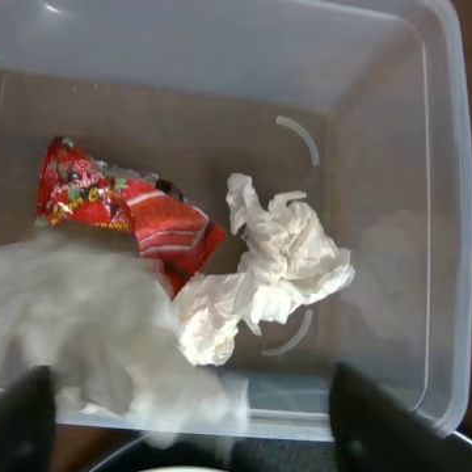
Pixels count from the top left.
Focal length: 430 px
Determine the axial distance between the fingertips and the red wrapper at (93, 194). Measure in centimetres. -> The red wrapper at (93, 194) is 11.3 cm ahead.
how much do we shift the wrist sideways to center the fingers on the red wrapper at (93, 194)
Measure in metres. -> About 0.046 m to the left, I think.
